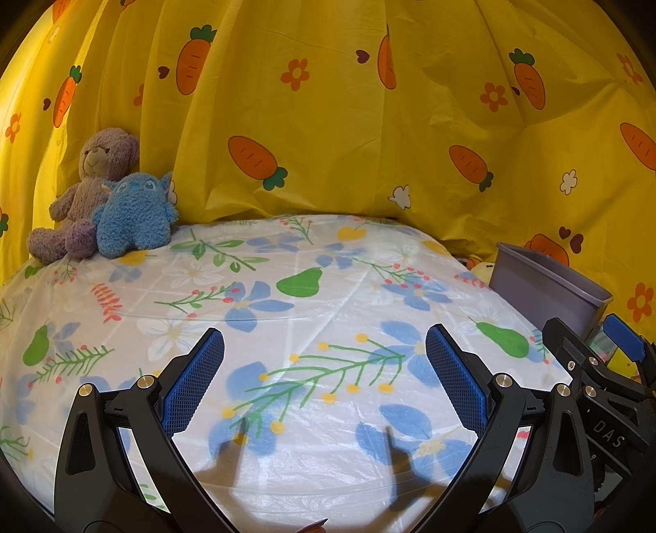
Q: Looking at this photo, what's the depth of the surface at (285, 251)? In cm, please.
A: Approx. 44.3cm.
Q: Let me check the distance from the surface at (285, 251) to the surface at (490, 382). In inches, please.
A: Approx. 16.0in.
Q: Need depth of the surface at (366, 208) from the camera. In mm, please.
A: Approx. 562mm.
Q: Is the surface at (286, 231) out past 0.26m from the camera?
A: Yes.
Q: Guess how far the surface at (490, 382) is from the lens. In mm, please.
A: Approx. 62mm.
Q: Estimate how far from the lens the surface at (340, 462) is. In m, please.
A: Approx. 0.130m.
